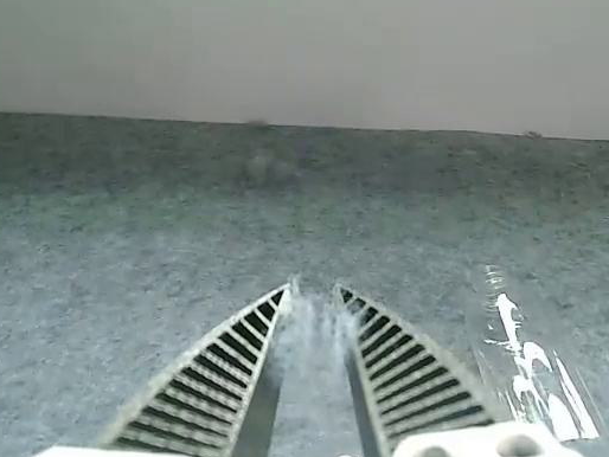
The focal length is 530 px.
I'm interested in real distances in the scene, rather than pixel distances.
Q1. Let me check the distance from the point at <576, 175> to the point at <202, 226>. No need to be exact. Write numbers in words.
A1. Thirty centimetres.

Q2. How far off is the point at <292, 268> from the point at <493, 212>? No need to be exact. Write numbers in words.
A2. Sixteen centimetres.

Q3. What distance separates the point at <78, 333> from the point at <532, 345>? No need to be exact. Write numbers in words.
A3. Twenty-four centimetres.

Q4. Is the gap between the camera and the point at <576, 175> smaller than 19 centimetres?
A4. No.

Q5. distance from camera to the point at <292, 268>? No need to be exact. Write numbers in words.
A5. Thirty-three centimetres.

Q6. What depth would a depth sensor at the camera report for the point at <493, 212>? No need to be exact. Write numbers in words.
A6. Thirty-eight centimetres.

